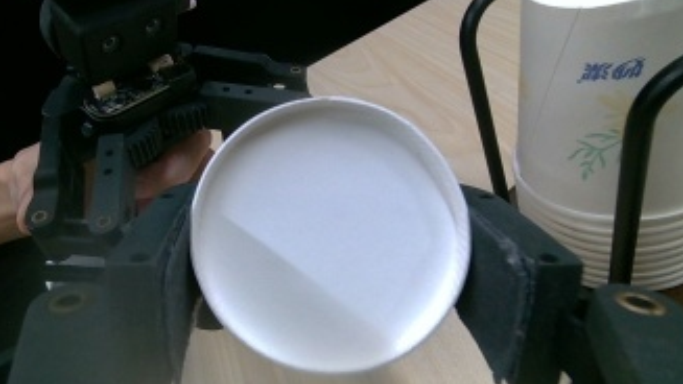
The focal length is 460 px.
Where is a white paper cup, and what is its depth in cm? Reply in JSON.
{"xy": [328, 230], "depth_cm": 8.1}
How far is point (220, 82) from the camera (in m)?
0.194
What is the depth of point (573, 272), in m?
0.068
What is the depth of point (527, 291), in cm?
7.0
